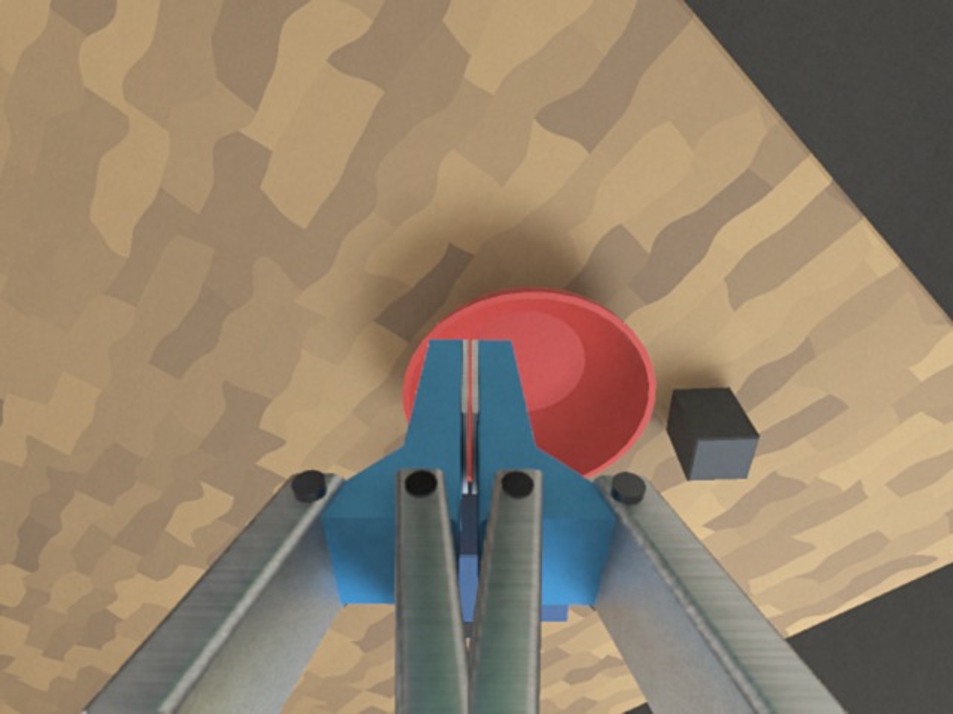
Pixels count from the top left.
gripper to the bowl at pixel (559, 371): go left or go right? Right
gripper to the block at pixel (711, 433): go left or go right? Right
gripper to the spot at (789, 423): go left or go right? Right
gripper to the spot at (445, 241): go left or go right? Left
